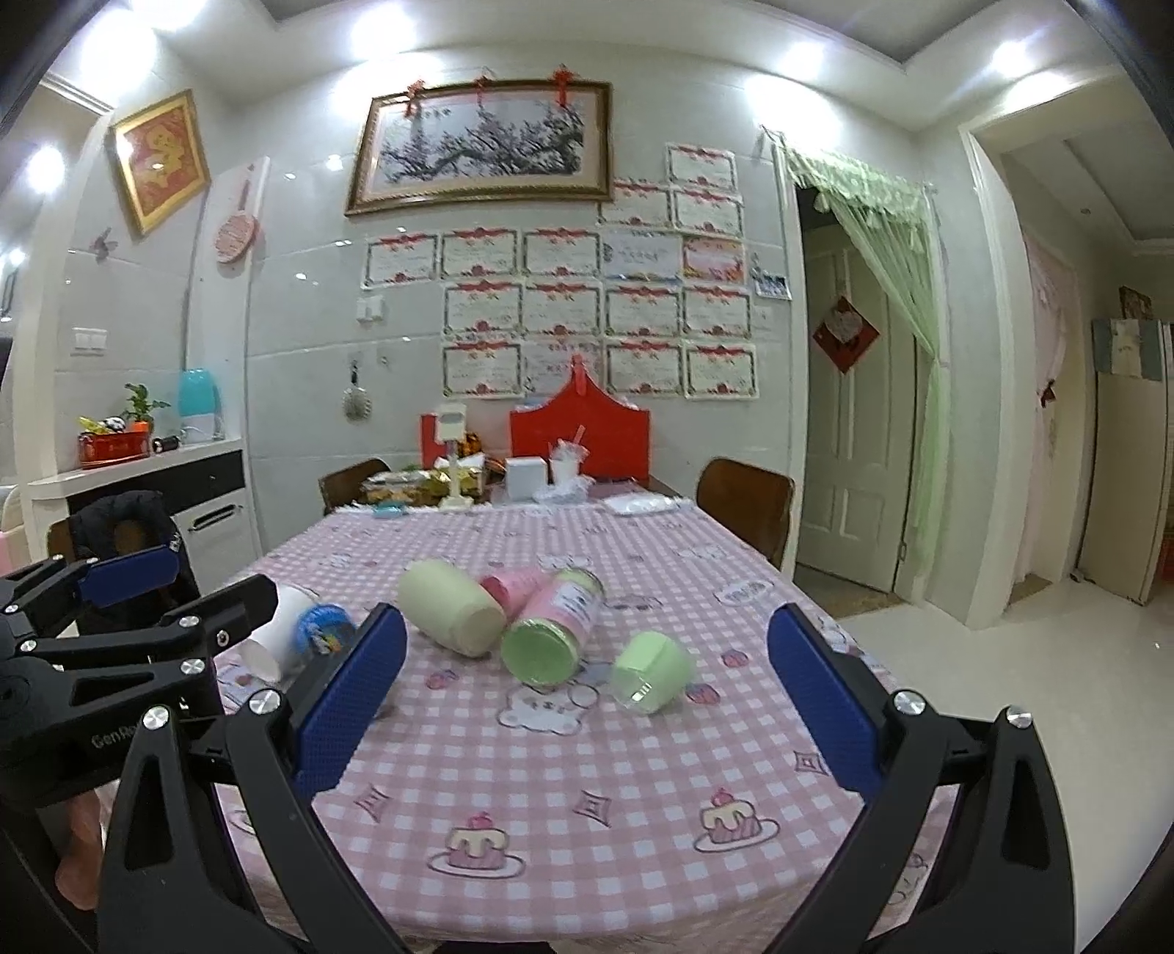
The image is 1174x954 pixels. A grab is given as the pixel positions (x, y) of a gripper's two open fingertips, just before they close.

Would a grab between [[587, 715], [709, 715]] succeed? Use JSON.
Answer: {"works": false, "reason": "misses"}

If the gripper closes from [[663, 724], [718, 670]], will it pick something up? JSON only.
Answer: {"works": false, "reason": "misses"}

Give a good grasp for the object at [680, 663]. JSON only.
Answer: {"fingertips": [[597, 673], [706, 677]]}

